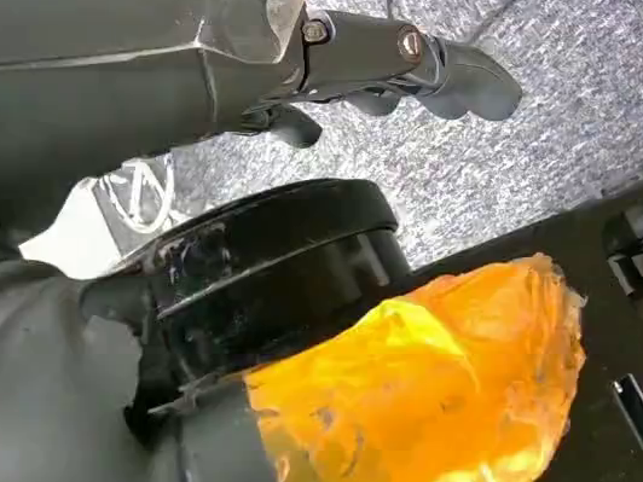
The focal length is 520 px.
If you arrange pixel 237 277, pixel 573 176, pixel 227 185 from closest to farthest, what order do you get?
1. pixel 237 277
2. pixel 573 176
3. pixel 227 185

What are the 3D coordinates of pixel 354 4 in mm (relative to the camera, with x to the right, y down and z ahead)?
(49, -342, 745)

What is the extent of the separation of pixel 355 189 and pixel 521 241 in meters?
0.054

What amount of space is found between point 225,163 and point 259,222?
0.909m

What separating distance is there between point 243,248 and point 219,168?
92.9cm

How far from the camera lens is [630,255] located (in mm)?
198

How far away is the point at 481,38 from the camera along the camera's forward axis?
0.624 metres

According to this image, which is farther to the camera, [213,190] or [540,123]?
[213,190]

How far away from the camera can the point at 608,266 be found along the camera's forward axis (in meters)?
0.157

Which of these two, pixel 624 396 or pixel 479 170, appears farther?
pixel 479 170

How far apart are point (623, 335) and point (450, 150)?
564 mm

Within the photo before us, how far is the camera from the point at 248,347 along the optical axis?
13.7cm

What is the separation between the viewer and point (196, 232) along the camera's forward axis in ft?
0.459

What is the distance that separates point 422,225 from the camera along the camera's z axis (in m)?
0.742

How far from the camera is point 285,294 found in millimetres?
141

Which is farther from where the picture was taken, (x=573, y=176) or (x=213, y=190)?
(x=213, y=190)

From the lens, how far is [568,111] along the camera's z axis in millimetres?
567

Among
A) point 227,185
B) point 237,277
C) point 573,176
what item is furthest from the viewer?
point 227,185

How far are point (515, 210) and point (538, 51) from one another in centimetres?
19.4

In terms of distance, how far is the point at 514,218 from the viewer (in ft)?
2.101

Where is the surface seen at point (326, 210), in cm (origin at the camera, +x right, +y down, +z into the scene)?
(0.2, -0.9, 15.2)

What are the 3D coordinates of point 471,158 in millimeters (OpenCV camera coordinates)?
(200, -109, 668)

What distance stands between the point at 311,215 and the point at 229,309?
34 millimetres
